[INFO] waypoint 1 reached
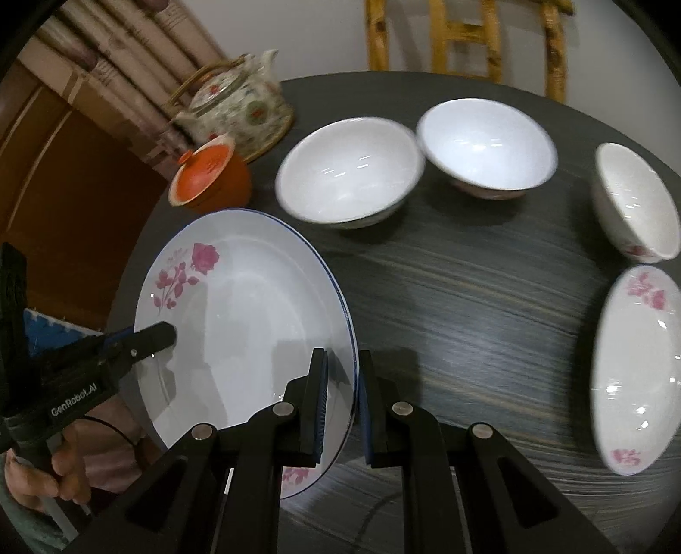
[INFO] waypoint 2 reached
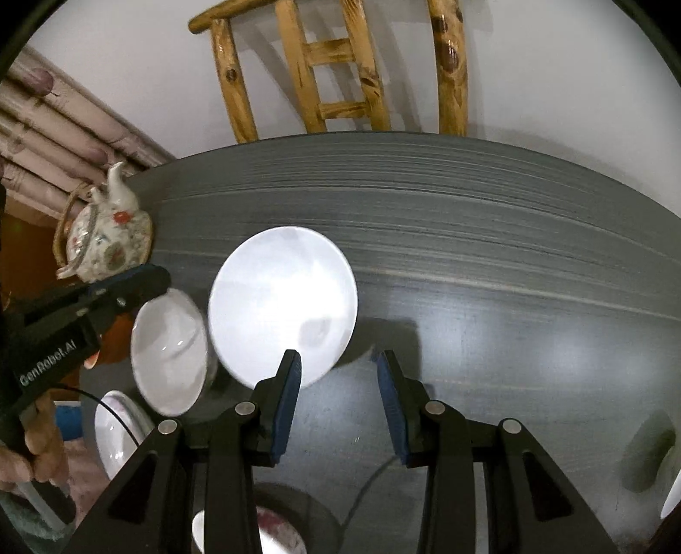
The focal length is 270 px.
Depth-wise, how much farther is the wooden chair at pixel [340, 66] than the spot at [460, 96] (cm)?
10.5 centimeters.
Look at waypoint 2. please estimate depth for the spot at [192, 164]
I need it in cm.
30.0 centimeters.
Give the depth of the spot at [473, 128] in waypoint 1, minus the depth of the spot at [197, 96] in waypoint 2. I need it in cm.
-23.1 centimeters.
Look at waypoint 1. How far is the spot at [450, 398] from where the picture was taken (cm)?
16.0 centimeters.
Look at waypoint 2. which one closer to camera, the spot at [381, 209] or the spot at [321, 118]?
The spot at [381, 209].
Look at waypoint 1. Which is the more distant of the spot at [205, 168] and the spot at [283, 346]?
The spot at [205, 168].
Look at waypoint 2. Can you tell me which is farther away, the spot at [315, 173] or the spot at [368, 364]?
The spot at [315, 173].
